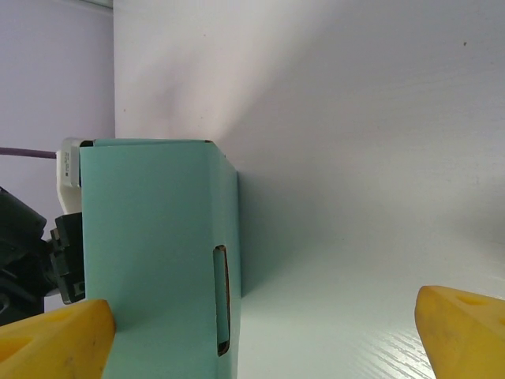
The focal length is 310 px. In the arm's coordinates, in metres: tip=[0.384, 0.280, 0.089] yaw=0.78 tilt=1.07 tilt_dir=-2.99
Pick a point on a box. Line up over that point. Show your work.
Box: at (146, 236)
Where the gripper would land: (393, 277)
Offset right in the image ≈ -0.020 m
Offset up in the image ≈ 0.021 m
Image right, in the arm's axes = (cos(yaw), sin(yaw)) = (cos(0.78), sin(0.78)) = (0.711, 0.703)
Image up, in the arm's axes = (-sin(yaw), cos(yaw)) = (-0.703, 0.711)
Move = offset right × image right + offset up × image up = -0.020 × (0.711, 0.703) + 0.021 × (-0.703, 0.711) = (-0.029, 0.001) m
New position = tip + move = (0.384, 0.280) + (-0.029, 0.001) = (0.355, 0.281) m
Distance to move = √((-0.029)² + 0.001²) = 0.029 m
Already lined up (within 0.02 m)? 0.029 ≥ 0.02, so no
